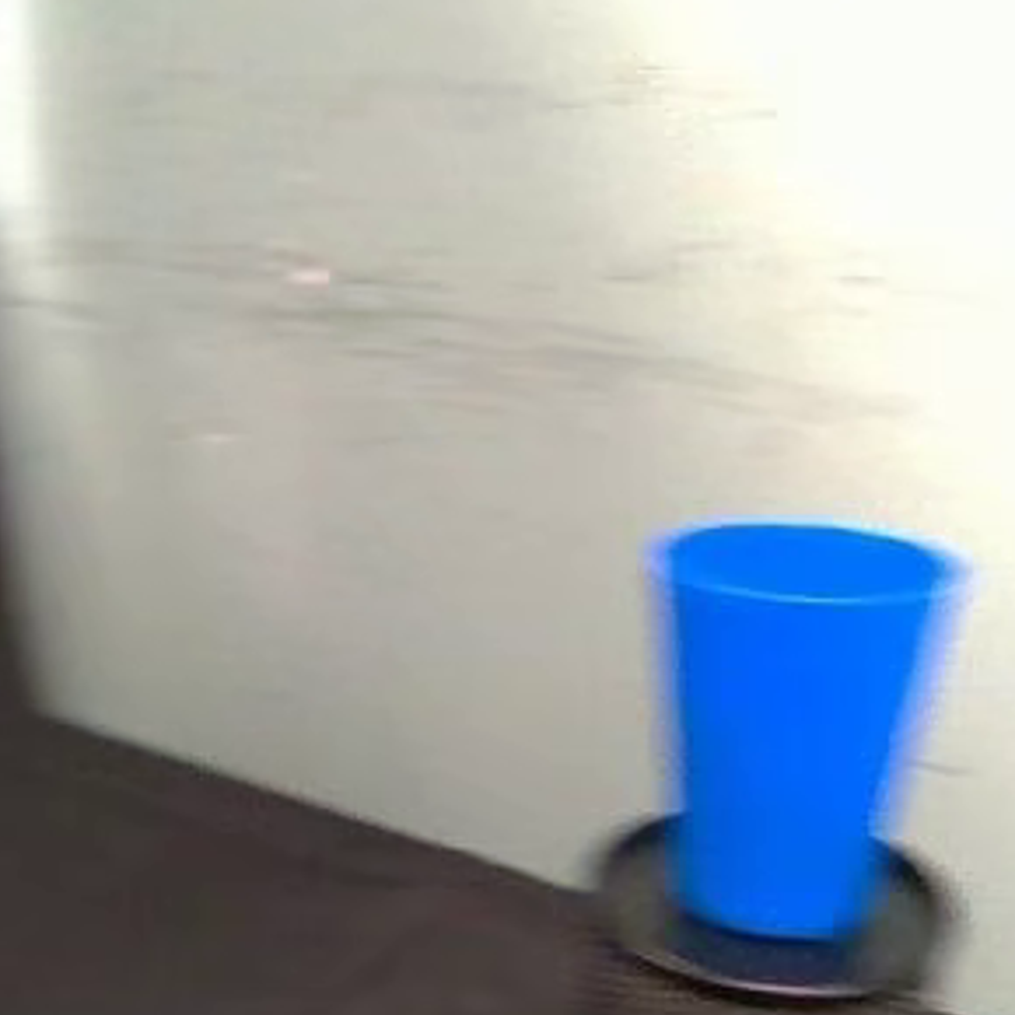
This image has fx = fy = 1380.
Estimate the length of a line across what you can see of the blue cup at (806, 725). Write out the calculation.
Real span ≈ 9.5 cm
Edges: (806, 526), (806, 936)
Span in the image = 936 − 526 = 410 px
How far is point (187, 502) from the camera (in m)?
0.989
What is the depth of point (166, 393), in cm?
97.0
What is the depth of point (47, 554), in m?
1.094
